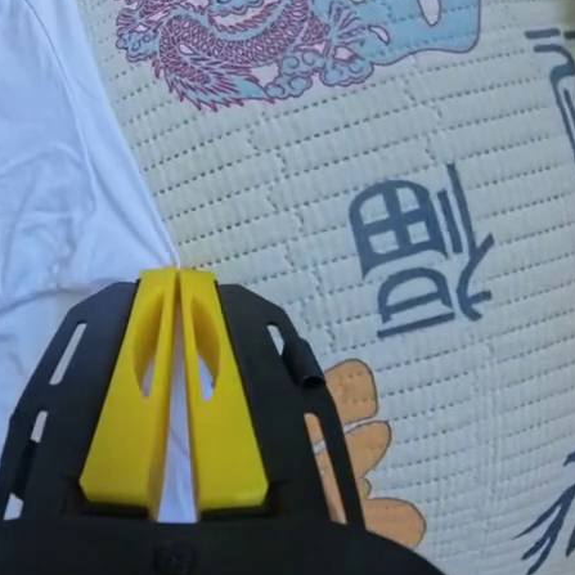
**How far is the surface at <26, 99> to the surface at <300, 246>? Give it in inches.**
Straight line: 7.1 inches.

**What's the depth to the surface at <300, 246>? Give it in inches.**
That's 6.3 inches.

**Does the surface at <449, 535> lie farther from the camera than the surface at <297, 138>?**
yes

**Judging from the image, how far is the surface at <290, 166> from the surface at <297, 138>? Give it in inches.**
0.5 inches

